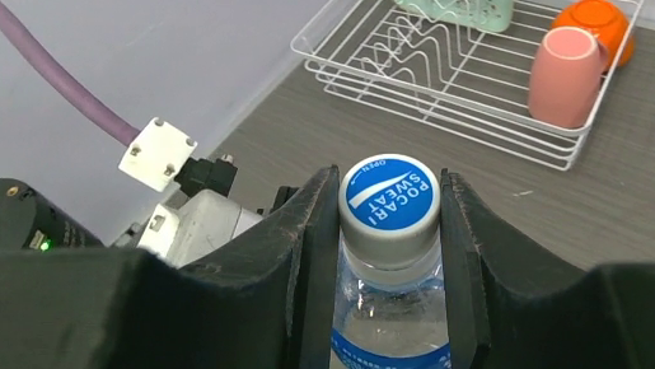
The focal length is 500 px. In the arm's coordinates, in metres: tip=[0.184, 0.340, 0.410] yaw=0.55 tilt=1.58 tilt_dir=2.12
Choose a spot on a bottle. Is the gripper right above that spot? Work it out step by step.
Bottle: at (389, 334)
Where the gripper would land: (391, 186)
Offset right in the image: about -0.011 m
Offset up in the image: about -0.028 m
Image right, in the arm's axes = (cos(yaw), sin(yaw)) = (cos(0.55), sin(0.55)) = (0.853, 0.523)
Image up, in the arm's axes = (-sin(yaw), cos(yaw)) = (-0.523, 0.853)
Move = offset right * image right + offset up * image up = -0.011 * (0.853, 0.523) + (-0.028) * (-0.523, 0.853) = (0.005, -0.030) m
Target = tip + move = (0.184, 0.340) + (0.005, -0.030) = (0.189, 0.310) m
Distance to move = sqrt(0.005^2 + (-0.030)^2) = 0.030 m
Lined up (within 0.02 m)? 0.030 >= 0.02, so no
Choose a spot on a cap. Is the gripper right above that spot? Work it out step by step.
Cap: at (389, 191)
Where the gripper would land: (391, 186)
Offset right in the image: about 0.002 m
Offset up in the image: about -0.008 m
Image right, in the arm's axes = (cos(yaw), sin(yaw)) = (cos(0.55), sin(0.55)) = (0.853, 0.523)
Image up, in the arm's axes = (-sin(yaw), cos(yaw)) = (-0.523, 0.853)
Move = offset right * image right + offset up * image up = 0.002 * (0.853, 0.523) + (-0.008) * (-0.523, 0.853) = (0.006, -0.006) m
Target = tip + move = (0.184, 0.340) + (0.006, -0.006) = (0.190, 0.334) m
Distance to move = sqrt(0.006^2 + (-0.006)^2) = 0.008 m
Lined up (within 0.02 m)? 0.008 < 0.02, so yes
